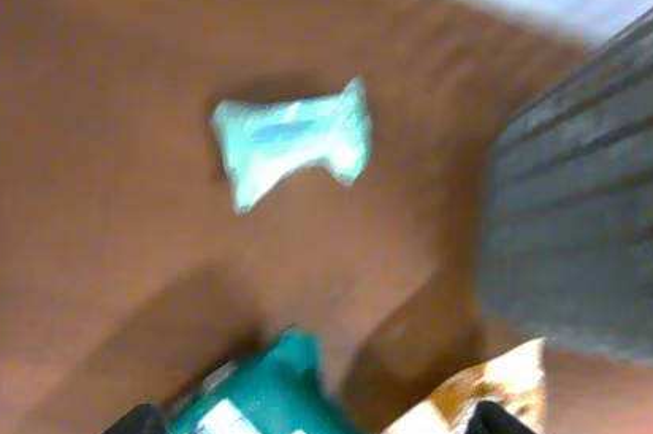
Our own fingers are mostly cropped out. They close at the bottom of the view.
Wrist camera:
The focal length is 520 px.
How far are you from the rice bag located at [286, 137]? Measure from the fingertips. Answer in cm. Something like 36 cm.
